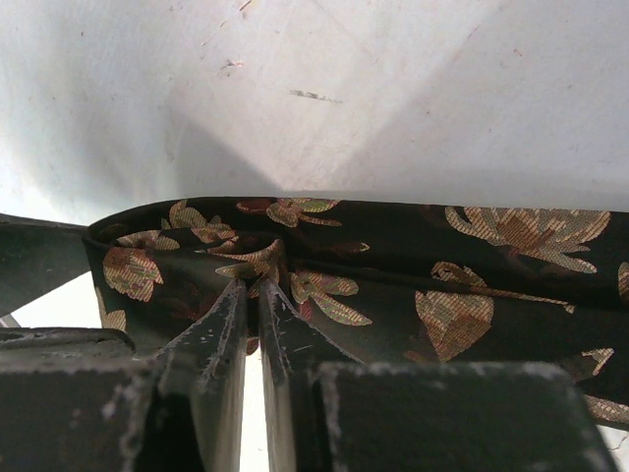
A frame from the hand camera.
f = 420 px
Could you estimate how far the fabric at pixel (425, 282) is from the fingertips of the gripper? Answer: I'd put it at 6cm.
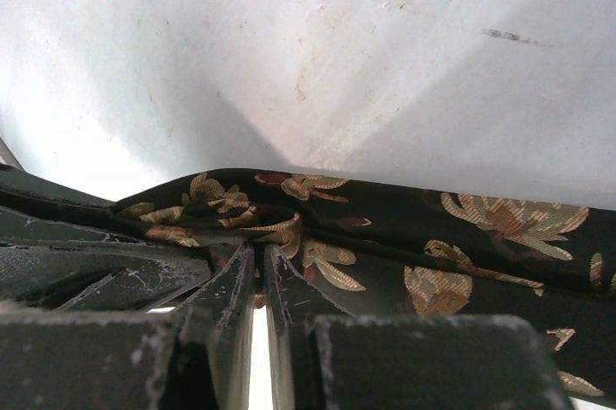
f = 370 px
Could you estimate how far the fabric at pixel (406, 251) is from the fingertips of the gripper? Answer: I'd put it at 6cm.
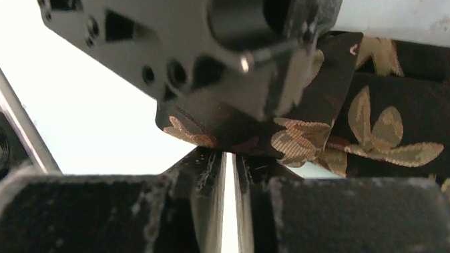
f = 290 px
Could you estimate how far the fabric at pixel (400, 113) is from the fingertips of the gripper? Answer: I'd put it at 8cm.
